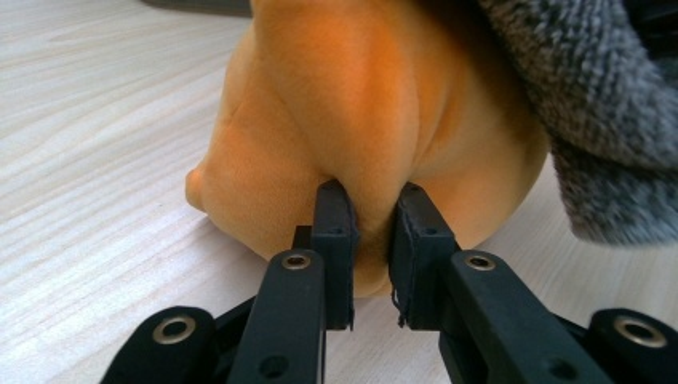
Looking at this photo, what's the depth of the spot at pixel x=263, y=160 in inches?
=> 3.8
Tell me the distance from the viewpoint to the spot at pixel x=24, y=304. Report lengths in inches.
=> 5.0
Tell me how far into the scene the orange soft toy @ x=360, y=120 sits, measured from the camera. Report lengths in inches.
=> 3.2
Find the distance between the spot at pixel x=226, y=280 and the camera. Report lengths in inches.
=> 5.8
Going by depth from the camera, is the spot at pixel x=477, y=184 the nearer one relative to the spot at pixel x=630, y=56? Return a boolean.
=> False
